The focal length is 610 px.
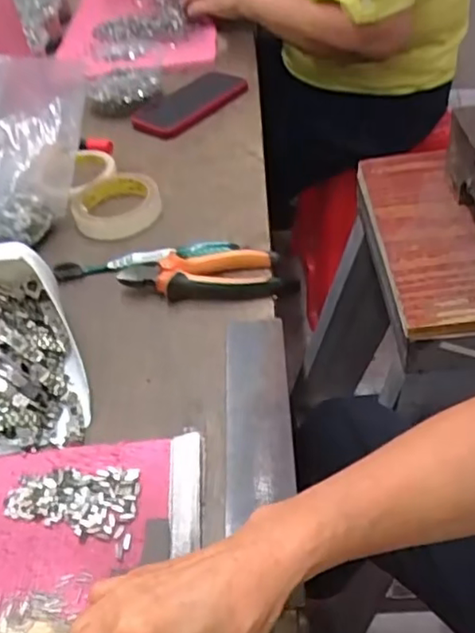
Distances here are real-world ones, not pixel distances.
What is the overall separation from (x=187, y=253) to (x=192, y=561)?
35.3 cm

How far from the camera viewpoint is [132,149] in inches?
32.03

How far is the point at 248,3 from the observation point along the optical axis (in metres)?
1.065

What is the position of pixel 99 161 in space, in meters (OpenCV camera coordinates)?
(-0.177, -0.197, 0.793)

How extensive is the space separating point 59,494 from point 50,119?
0.410m

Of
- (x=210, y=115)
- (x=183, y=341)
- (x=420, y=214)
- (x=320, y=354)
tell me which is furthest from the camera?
(x=320, y=354)

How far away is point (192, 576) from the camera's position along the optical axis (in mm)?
303

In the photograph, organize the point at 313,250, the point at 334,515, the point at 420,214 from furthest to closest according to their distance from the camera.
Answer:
the point at 313,250
the point at 420,214
the point at 334,515

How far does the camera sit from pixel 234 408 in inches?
18.86

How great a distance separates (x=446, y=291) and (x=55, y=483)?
39.9 cm

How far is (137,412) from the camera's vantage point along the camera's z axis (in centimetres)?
49.0

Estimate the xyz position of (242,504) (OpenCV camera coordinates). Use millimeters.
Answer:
(3, 129, 414)

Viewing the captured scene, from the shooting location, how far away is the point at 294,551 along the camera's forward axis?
31.0cm

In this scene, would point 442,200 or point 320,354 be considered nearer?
point 442,200

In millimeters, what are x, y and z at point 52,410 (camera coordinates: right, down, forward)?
(-149, 75, 487)

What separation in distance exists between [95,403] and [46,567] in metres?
0.138

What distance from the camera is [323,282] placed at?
1514 mm

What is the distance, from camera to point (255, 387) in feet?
1.605

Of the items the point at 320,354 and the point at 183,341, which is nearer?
the point at 183,341

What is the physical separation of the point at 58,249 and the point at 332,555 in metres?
0.481

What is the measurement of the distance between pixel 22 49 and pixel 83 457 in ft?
2.136

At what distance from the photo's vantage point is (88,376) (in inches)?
20.13

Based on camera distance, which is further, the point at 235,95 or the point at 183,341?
the point at 235,95
